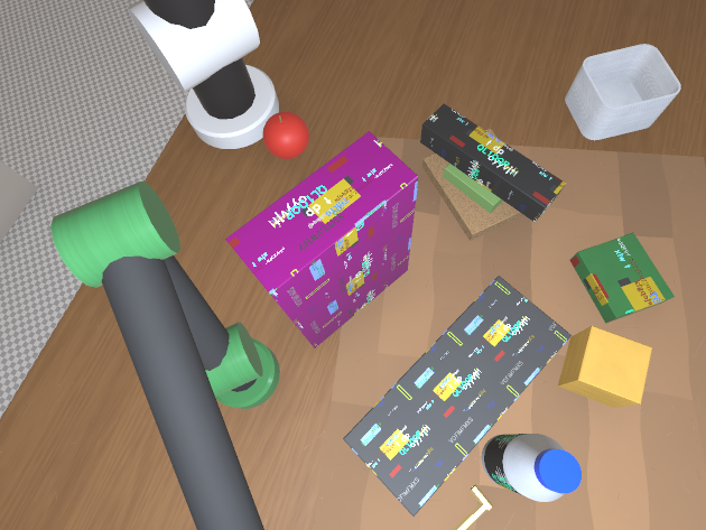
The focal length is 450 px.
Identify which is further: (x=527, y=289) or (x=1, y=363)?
(x=1, y=363)

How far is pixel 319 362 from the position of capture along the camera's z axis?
53.4 centimetres

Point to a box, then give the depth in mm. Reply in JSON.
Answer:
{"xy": [334, 238], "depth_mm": 347}

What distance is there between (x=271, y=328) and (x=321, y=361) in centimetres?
7.4

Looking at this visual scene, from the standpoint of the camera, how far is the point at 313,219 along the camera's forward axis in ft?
1.16

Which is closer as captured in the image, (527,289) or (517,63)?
(527,289)

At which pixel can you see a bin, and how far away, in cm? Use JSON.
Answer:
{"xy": [619, 89], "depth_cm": 63.9}

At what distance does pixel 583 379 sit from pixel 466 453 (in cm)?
21.5

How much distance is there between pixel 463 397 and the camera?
0.31m

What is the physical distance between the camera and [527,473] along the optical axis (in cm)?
35.6

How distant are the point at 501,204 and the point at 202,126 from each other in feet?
1.38

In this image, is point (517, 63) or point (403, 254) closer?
point (403, 254)

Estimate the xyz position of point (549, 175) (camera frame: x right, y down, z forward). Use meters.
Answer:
(0.223, -0.102, 0.510)

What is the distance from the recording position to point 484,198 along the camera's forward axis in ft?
1.80

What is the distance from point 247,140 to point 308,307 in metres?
0.33

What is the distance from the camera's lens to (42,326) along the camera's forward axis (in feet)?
4.11

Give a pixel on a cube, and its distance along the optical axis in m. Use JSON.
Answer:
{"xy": [605, 368], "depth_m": 0.451}

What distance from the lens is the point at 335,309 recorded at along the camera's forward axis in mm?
479

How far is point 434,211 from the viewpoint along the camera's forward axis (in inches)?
23.39

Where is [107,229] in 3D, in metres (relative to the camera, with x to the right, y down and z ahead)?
(-0.169, -0.025, 0.307)

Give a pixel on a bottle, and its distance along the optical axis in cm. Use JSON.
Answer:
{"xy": [531, 466], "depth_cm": 35.2}
